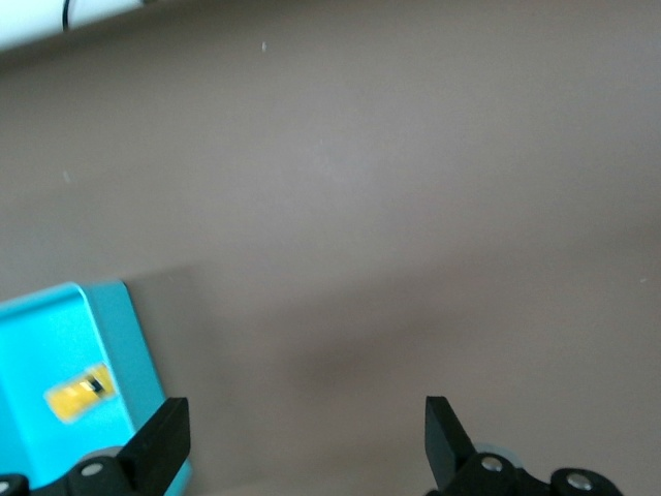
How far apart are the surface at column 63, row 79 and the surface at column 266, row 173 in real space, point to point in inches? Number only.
12.0

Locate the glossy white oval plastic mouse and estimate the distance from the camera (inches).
glossy white oval plastic mouse not visible

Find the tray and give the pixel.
column 134, row 342

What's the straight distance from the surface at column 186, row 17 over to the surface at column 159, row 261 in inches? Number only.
13.0

